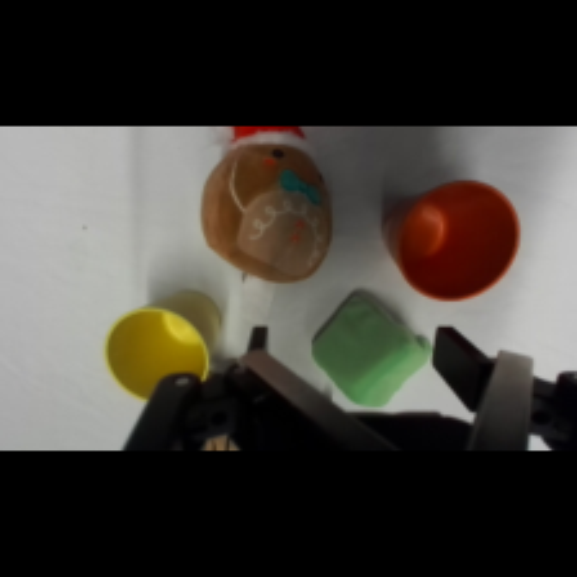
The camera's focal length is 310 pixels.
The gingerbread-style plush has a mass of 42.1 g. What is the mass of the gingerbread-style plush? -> The gingerbread-style plush has a mass of 42.1 g.
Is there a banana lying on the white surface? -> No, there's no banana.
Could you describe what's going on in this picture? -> A dark gripper reaches in from the bottom over a white surface, with a soft green block-like object near its jaws. Around it are two cups lying with their openings visible and a round, brown gingerbread-style plush in festive headwear.
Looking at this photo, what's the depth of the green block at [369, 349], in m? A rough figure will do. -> Around 0.27 meters.
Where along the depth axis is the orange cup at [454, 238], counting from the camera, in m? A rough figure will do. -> Maybe 0.26 meters.
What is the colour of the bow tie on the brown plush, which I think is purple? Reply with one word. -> Teal
